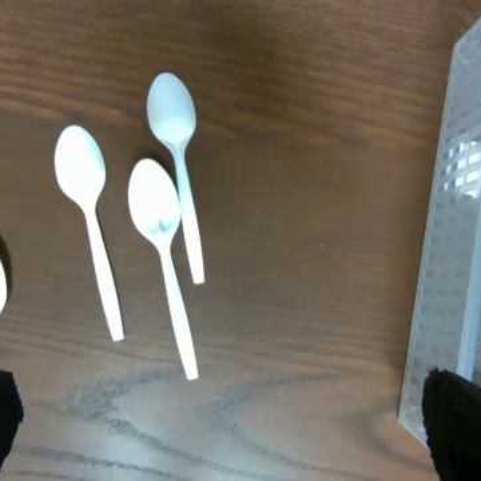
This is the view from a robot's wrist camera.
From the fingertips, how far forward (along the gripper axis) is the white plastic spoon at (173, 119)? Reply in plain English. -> Along where the gripper points, the separation between its tips and the white plastic spoon at (173, 119) is 27.3 cm.
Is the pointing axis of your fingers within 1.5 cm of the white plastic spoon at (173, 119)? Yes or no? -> no
